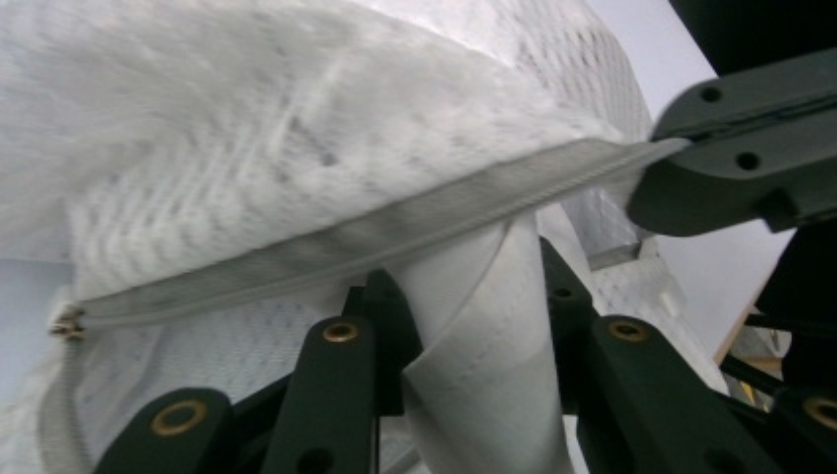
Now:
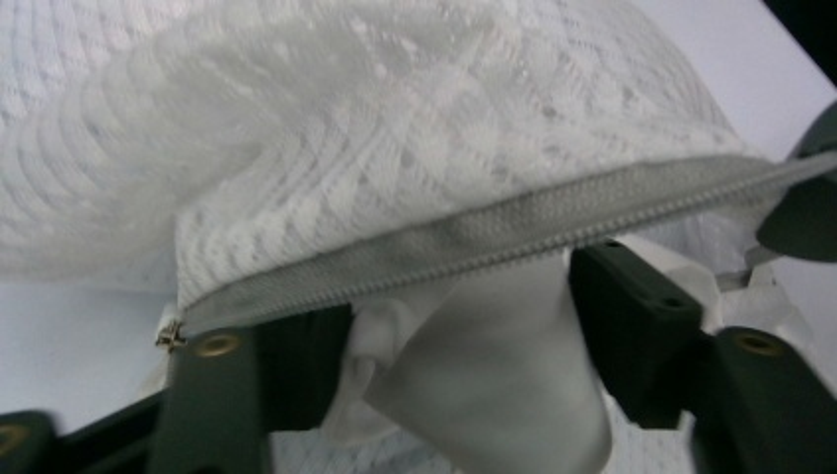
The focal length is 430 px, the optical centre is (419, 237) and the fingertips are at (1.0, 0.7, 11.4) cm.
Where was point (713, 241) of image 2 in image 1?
[611, 217]
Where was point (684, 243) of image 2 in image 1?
[586, 220]
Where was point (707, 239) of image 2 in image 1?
[606, 215]
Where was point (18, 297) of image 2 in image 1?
out of view
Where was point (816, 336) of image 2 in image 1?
[689, 303]
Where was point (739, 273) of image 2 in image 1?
[632, 246]
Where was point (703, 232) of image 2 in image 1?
[603, 207]
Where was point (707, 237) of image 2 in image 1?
[606, 213]
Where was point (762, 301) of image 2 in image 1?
[649, 271]
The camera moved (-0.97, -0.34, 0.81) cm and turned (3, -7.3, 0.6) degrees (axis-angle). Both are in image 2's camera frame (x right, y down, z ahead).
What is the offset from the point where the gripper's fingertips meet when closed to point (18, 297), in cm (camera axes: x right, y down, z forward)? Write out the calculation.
Match in image 1: out of view, so can't triangulate
Depth by eye: about 11.9 cm
Right of the camera = (x - centre x) * depth / focal length = (18 - 419) * 11.9 / 430 = -11.1 cm
Down from the camera = (y - centre y) * depth / focal length = (297 - 237) * 11.9 / 430 = 1.7 cm
Offset = (right, down, depth) - fingertips = (-11.1, 1.7, 11.9) - (1.0, 0.7, 11.4) = (-12.1, 1.0, 0.5) cm
Between the fingers? no
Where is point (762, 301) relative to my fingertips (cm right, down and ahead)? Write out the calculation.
Match in image 1: (649, 271)
Lens distortion: small, but the parallax is too slight for a reliable depth
Depth by eye: about 21.4 cm
Right of the camera: about 17.3 cm
Down from the camera: about 3.2 cm
Offset = (right, down, depth) - fingertips = (17.3, 3.2, 21.4) - (1.0, 0.7, 11.4) = (16.3, 2.5, 10.0) cm
Between the fingers? no
